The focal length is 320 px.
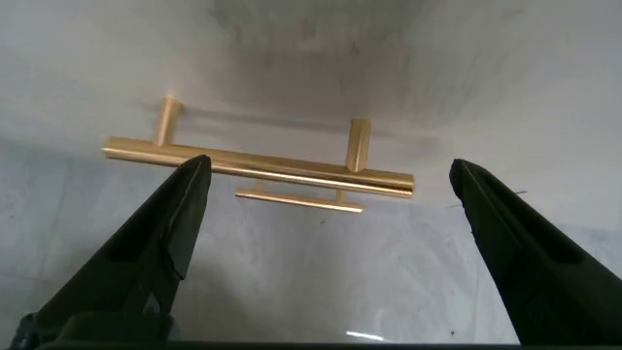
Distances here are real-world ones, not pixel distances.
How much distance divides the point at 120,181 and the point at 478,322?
689 mm

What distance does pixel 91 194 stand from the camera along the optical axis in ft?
1.981

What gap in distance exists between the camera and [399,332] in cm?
53.5

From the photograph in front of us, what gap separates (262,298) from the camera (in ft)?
1.829

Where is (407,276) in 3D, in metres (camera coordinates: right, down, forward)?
(0.168, 0.178, 0.547)

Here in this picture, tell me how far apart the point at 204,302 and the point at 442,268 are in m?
0.422

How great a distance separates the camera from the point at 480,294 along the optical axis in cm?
53.7

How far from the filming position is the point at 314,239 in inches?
22.28

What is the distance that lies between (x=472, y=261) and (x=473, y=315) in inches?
3.52

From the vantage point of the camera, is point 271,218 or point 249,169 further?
point 271,218

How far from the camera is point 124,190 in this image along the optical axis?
600 mm

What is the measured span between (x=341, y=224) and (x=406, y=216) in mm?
116

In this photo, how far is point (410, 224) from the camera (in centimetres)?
56.0

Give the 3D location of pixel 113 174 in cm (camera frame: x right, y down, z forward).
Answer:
(-37.6, 0.3, 60.6)

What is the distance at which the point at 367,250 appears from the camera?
0.558 metres

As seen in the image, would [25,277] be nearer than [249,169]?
No

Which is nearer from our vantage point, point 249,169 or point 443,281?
point 249,169

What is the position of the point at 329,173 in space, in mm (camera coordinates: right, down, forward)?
(11, 0, 170)

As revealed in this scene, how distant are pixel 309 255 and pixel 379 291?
13.4 centimetres

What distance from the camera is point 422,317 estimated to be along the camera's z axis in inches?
21.10
